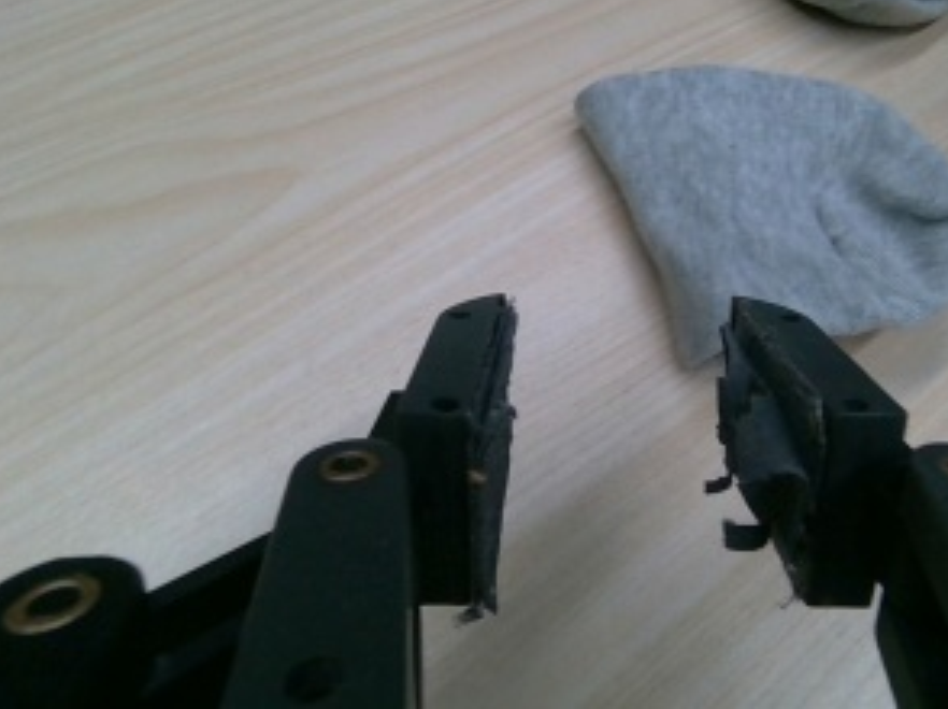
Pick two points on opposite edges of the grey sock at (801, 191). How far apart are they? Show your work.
Real span ≈ 7.4 cm
Edges: (636, 224), (946, 164)
Apparent span = √((946 − 636)² + (224 − 164)²) = 316 px
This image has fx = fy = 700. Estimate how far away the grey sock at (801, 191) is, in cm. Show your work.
Depth = focal length × real span ÷ apparent span = 700 × 7.4 ÷ 316 = 16.4 cm
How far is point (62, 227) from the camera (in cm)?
15.4
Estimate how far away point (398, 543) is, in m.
0.06
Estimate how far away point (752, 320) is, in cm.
9.2
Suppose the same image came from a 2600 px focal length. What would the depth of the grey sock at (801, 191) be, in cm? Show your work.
Depth = focal length × real span ÷ apparent span = 2600 × 7.4 ÷ 316 = 60.9 cm
